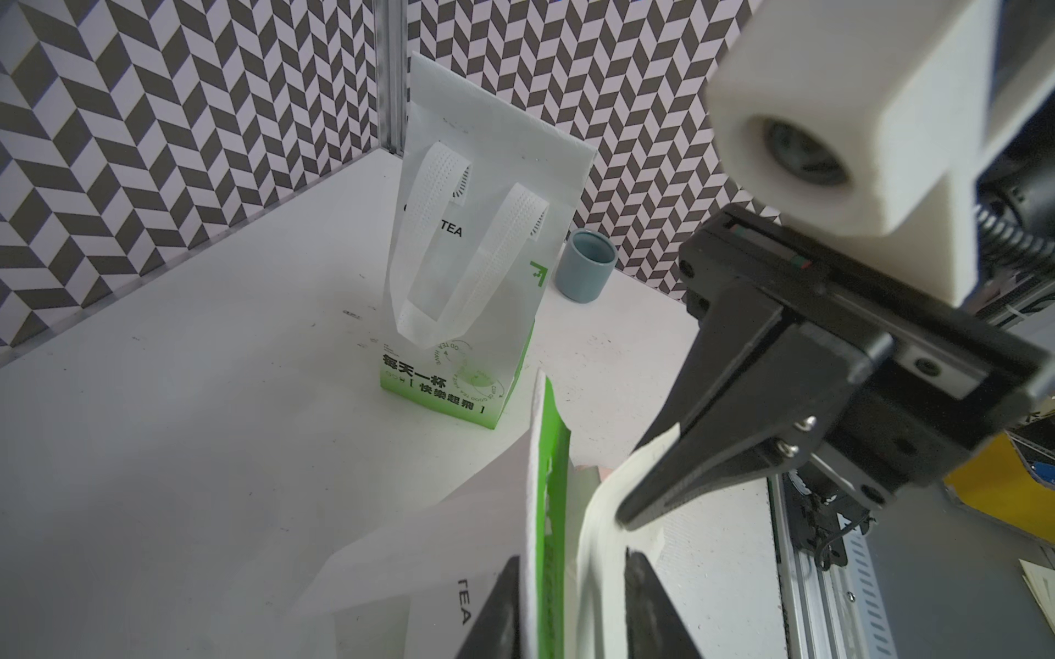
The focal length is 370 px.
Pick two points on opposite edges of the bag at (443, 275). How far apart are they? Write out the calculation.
Physical size ≈ 25.8 cm
Edges: (402, 395), (505, 102)
Size in pixels = √((505 − 402)² + (395 − 102)²) = 311 px
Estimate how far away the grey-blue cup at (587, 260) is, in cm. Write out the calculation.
Physical size ≈ 10.2 cm
Edges: (572, 299), (599, 233)
Size in pixels = √((599 − 572)² + (299 − 233)²) = 71 px
Distance = focal length × physical size / size in pixels = 370 × 10.2 / 71 = 53.2 cm
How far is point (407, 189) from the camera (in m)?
0.25
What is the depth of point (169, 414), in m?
0.30
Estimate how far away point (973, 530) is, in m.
0.55
